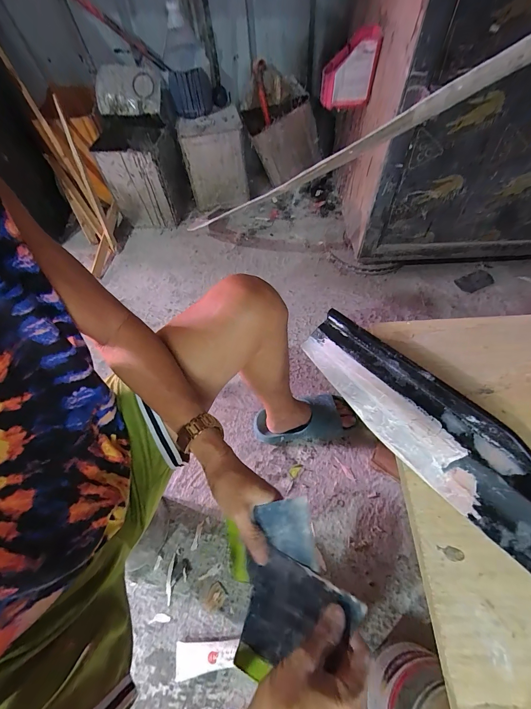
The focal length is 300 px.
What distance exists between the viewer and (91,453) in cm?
36.2

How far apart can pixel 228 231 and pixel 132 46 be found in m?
0.684

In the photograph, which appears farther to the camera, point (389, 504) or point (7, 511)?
point (389, 504)

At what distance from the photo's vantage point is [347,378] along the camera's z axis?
14.96 inches

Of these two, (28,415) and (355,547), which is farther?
(355,547)

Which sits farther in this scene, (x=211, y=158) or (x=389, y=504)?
(x=211, y=158)

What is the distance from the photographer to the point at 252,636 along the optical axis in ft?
0.963

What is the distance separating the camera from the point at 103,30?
41.08 inches

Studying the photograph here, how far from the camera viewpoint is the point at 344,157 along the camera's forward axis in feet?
1.831

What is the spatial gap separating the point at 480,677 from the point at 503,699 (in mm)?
20

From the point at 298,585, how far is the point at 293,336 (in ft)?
2.315

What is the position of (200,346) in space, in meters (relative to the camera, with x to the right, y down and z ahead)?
(-0.089, -0.010, 0.415)

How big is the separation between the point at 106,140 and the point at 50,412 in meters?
1.286

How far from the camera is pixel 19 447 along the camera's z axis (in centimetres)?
26.5

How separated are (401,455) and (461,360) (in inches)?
6.74

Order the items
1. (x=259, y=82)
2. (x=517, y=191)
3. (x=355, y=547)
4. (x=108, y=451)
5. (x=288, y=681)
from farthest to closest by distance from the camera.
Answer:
(x=259, y=82), (x=517, y=191), (x=355, y=547), (x=108, y=451), (x=288, y=681)

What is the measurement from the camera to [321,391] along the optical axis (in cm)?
84.0

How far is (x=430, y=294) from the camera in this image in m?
1.022

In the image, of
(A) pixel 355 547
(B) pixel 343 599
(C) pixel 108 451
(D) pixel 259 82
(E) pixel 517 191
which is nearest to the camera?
(B) pixel 343 599

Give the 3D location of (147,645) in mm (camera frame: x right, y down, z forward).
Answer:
(-226, 560, 579)

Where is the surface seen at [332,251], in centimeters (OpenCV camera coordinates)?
(24.6, -37.4, 109.6)

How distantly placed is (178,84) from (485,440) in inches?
55.93

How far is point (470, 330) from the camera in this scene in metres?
0.427
